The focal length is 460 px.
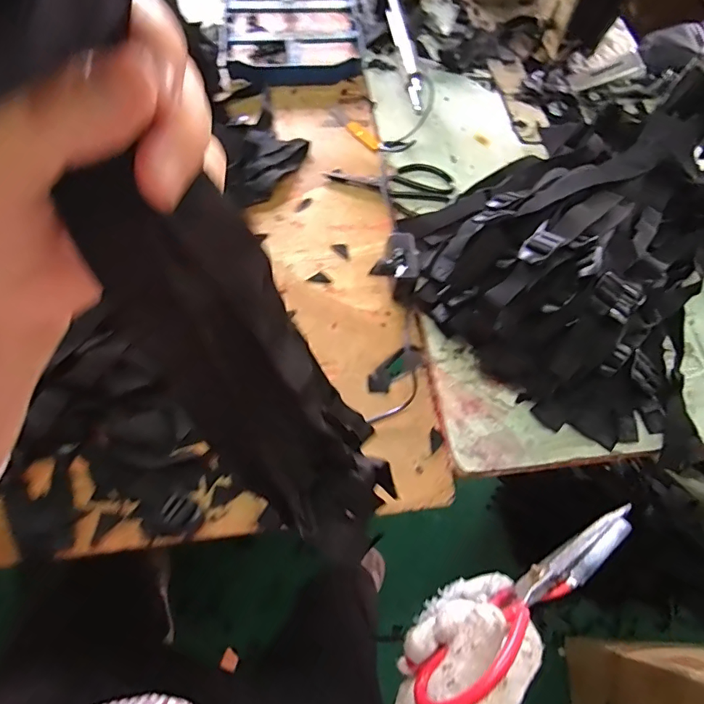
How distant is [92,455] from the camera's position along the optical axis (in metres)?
0.486

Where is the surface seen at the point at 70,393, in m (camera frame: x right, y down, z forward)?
(-0.292, 0.043, 0.475)

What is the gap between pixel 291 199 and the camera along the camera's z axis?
0.640 meters

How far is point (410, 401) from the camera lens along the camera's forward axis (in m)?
0.523

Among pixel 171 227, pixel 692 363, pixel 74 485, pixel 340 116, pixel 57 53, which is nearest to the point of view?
pixel 57 53

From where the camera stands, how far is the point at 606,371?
1.712 ft

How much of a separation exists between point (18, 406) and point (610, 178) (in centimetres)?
58.1

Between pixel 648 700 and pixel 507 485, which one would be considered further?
pixel 507 485

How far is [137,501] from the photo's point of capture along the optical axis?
474 mm

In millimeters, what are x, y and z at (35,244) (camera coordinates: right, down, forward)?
(-100, -34, 144)

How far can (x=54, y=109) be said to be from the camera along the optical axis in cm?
10.7

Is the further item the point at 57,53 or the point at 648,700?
the point at 648,700

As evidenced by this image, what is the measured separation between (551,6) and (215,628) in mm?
1327

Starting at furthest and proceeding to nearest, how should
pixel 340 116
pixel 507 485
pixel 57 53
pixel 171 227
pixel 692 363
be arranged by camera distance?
pixel 507 485
pixel 340 116
pixel 692 363
pixel 171 227
pixel 57 53

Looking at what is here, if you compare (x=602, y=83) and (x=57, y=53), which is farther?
(x=602, y=83)

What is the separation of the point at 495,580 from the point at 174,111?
39.8 centimetres

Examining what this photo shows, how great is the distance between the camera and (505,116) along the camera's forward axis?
2.414 ft

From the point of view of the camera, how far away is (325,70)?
731 millimetres

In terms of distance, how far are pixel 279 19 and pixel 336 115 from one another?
288 millimetres

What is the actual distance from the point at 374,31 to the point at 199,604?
1245mm

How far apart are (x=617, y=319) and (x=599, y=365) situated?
0.176 feet

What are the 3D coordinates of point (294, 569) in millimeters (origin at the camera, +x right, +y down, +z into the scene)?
(-136, 511, 1103)

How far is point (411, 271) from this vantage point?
55.7 cm
